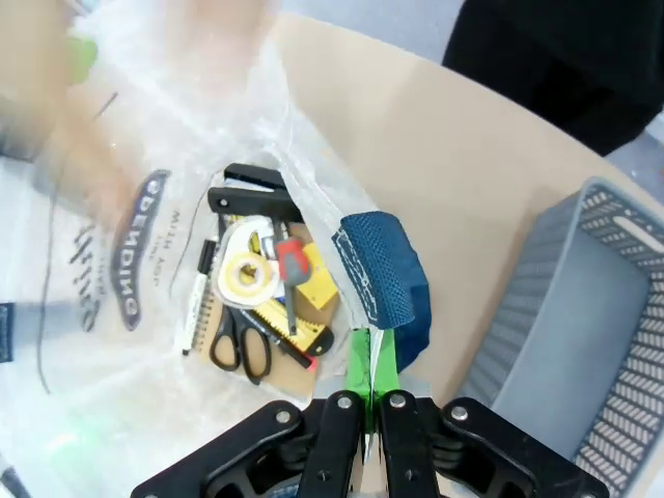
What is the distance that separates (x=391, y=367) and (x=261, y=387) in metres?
0.268

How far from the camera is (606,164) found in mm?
346

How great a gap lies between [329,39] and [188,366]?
381mm

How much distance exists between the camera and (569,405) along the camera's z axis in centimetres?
31.6

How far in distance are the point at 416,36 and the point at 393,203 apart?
2.709ft

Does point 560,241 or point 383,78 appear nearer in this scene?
point 560,241

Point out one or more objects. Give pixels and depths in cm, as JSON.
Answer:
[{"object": "tape roll", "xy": [250, 272], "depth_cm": 32.8}, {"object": "marker", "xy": [198, 301], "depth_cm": 34.3}, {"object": "navy handle", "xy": [379, 274], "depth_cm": 12.0}]

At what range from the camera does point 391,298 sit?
119 millimetres

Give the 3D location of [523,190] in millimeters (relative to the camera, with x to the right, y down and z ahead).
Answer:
(194, -69, 356)

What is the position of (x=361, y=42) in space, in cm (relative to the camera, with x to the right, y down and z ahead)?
(2.7, -23.9, 37.2)

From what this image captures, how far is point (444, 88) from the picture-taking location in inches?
14.40

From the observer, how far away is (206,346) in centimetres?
34.8

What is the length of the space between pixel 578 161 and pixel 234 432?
16.63 inches

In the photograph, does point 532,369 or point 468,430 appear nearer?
point 468,430

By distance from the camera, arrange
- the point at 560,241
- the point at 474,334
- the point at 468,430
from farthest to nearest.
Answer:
the point at 474,334 → the point at 560,241 → the point at 468,430

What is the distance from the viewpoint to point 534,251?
0.306 metres

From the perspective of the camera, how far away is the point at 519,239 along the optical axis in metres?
0.354

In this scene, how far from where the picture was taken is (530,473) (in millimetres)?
68
